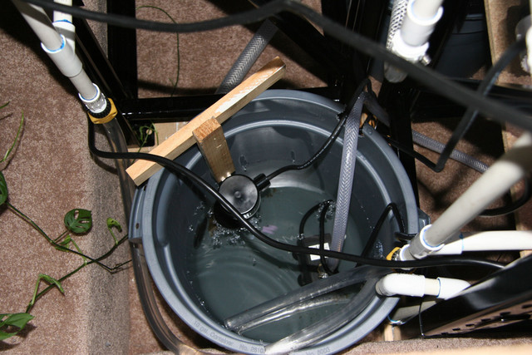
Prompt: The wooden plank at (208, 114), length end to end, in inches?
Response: about 11.8 inches

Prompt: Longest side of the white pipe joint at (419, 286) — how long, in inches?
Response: about 4.9 inches

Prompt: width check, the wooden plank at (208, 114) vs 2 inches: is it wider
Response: no

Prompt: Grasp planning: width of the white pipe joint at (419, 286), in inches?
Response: about 1.1 inches

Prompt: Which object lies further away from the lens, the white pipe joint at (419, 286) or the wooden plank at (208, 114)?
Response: the wooden plank

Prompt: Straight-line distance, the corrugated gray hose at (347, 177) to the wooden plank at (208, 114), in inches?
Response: about 9.5 inches

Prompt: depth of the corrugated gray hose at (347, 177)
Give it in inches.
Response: about 35.5 inches

